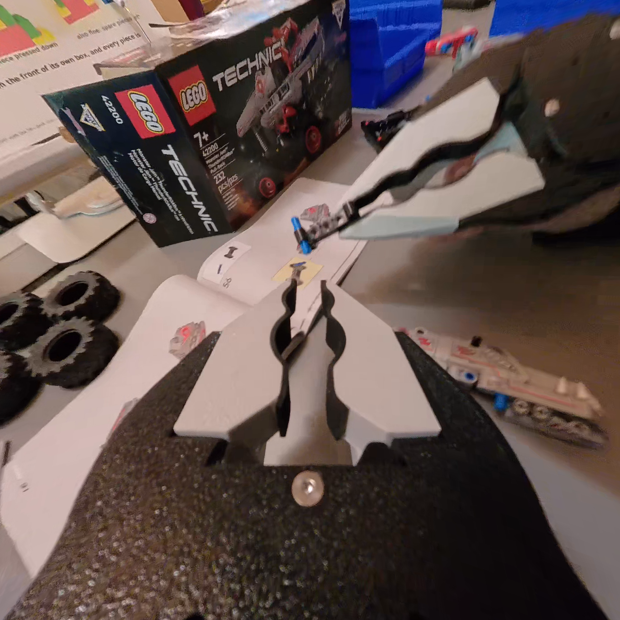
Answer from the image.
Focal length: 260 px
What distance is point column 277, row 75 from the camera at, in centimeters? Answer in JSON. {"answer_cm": 25}
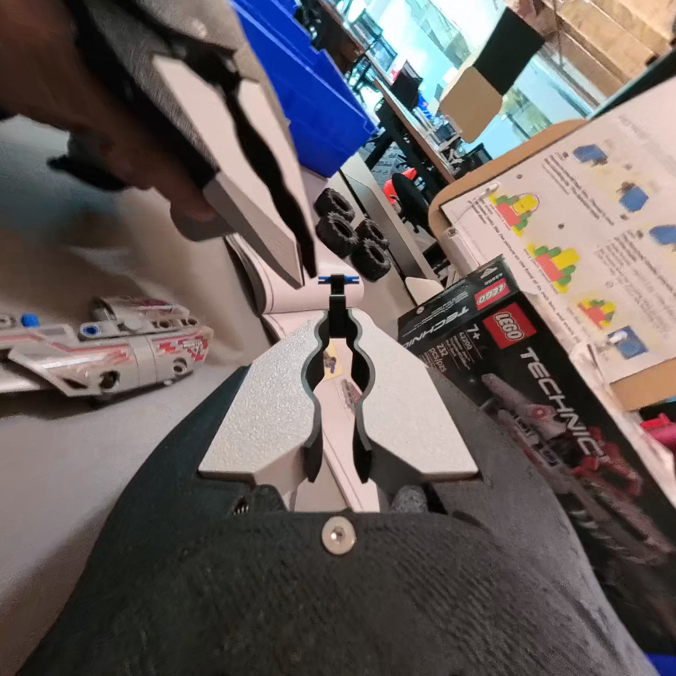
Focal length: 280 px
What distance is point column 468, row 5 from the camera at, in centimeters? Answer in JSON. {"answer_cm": 451}
